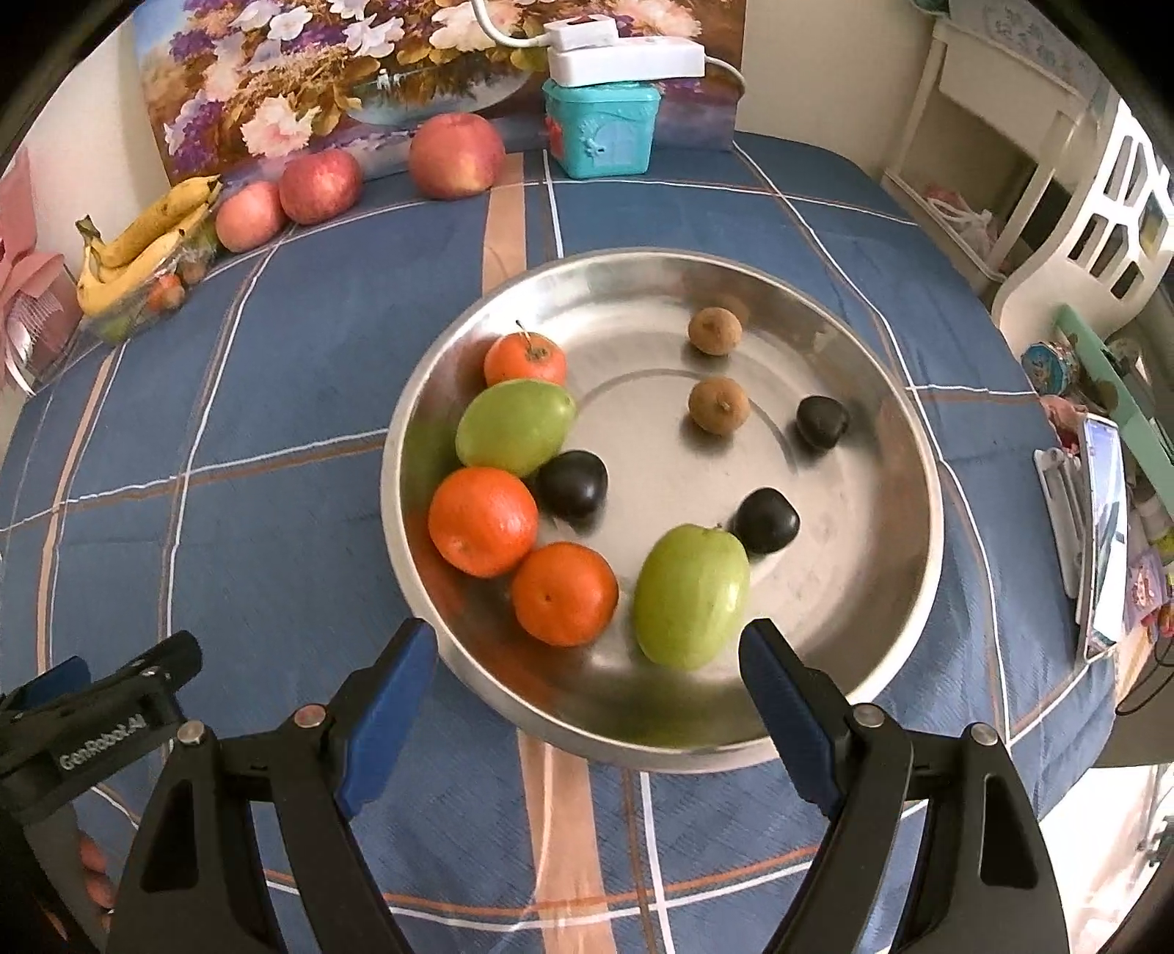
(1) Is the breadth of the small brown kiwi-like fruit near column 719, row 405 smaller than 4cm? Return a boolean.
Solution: true
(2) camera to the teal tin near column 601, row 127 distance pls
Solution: 24.5cm
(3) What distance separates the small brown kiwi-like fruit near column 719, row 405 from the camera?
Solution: 17.6cm
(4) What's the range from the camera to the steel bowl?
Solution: 16.2cm
